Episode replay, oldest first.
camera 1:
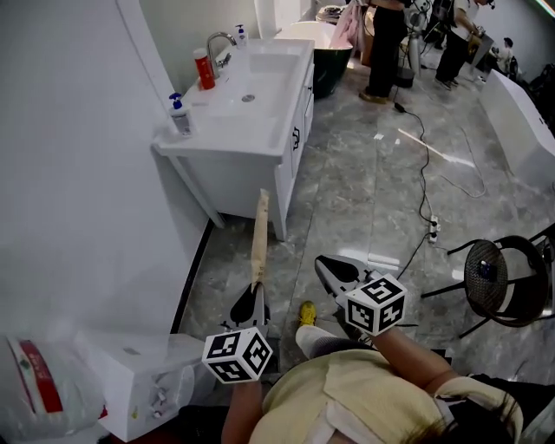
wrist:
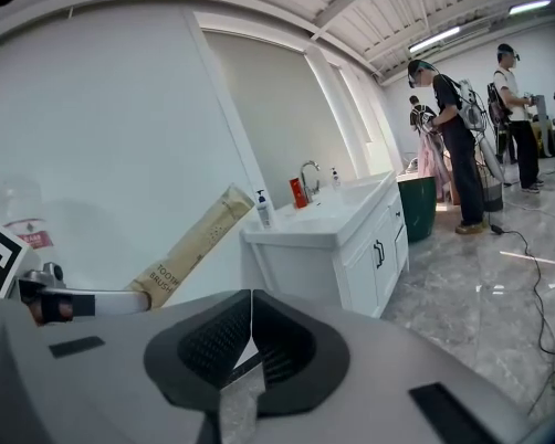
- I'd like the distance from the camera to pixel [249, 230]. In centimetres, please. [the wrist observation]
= 82.7
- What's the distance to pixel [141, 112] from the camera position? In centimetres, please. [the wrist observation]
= 53.0
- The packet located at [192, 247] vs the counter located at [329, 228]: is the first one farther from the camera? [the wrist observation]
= No
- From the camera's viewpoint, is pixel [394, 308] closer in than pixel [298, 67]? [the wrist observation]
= Yes
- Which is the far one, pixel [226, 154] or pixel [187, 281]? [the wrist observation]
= pixel [226, 154]
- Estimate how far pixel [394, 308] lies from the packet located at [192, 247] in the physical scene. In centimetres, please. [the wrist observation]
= 125.2
